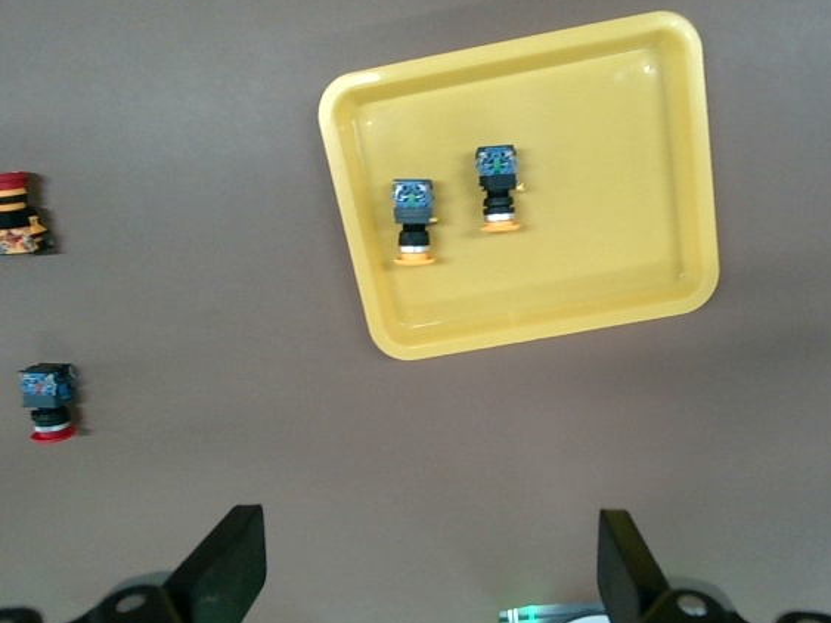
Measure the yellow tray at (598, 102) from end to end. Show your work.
Real size ≈ 33.5 cm
Edge pixels: (343, 221), (708, 155)
Size in the image = sqrt((708 - 343)^2 + (221 - 155)^2) = 371 px
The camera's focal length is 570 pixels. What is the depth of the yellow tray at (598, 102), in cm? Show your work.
Distance = focal length * real size / size in the image = 570 * 33.5 / 371 = 51.5 cm
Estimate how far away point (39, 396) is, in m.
0.569
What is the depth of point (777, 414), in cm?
59.3
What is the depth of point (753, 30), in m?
0.497
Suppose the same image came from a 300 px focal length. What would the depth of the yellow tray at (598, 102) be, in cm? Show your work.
Distance = focal length * real size / size in the image = 300 * 33.5 / 371 = 27.1 cm
